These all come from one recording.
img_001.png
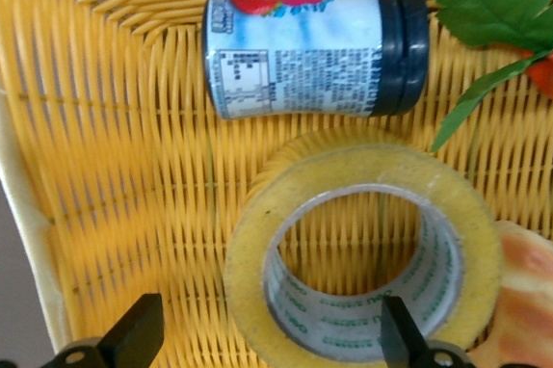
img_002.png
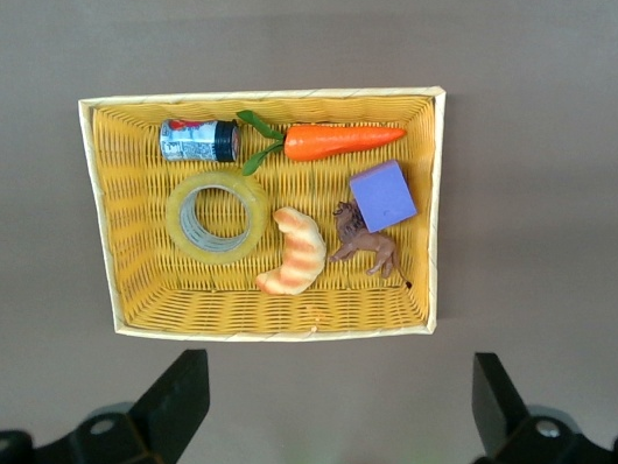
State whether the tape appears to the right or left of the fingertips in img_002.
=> left
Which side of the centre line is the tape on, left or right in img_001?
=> right
